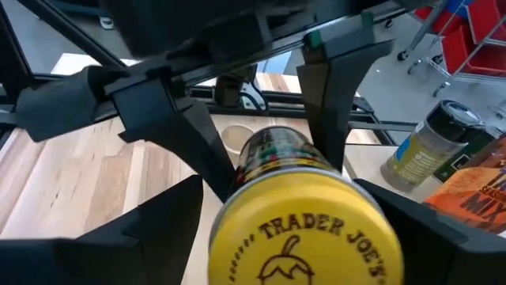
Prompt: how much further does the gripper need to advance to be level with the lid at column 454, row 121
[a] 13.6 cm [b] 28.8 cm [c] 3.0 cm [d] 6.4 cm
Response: [a]

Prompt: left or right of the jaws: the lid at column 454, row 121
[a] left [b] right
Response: [b]

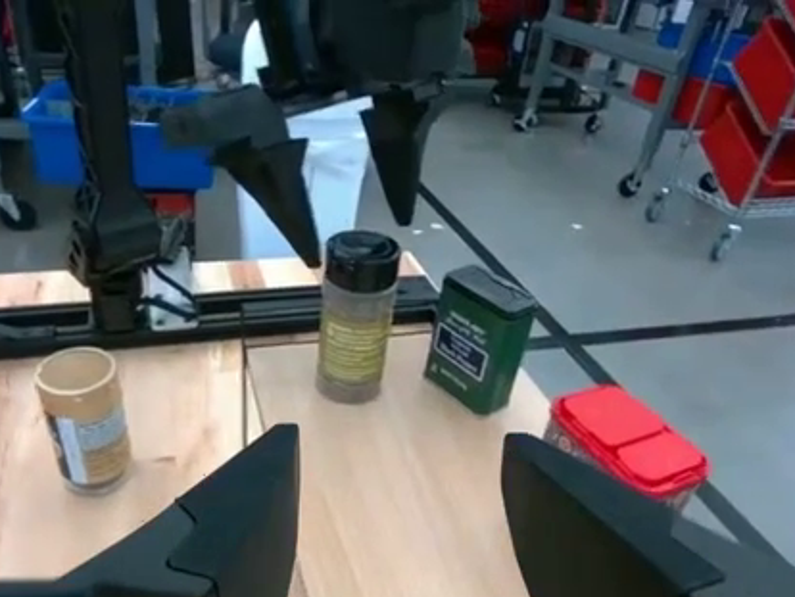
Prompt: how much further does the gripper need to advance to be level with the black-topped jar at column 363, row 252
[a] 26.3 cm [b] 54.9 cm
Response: [a]

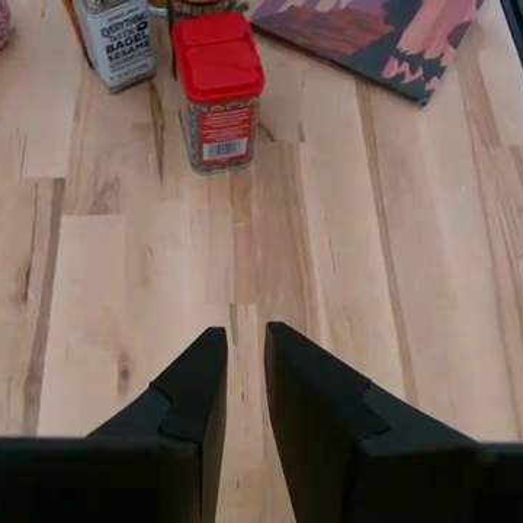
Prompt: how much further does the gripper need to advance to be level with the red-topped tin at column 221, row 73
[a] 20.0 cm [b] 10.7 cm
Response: [a]

